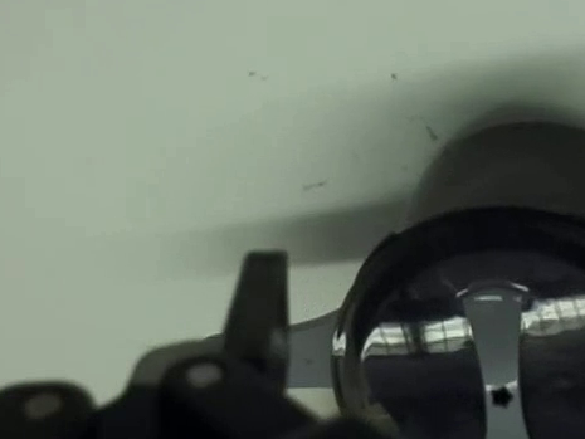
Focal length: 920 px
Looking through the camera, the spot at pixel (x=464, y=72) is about 0.353 m away.
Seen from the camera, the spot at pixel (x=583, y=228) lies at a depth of 0.273 m.
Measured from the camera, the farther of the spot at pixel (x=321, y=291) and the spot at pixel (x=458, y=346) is the spot at pixel (x=321, y=291).
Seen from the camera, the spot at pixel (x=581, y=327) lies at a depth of 0.284 m.
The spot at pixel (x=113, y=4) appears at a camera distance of 0.382 m.
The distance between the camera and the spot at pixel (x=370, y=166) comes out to 0.383 m.
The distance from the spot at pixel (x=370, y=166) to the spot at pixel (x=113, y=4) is 0.125 m.
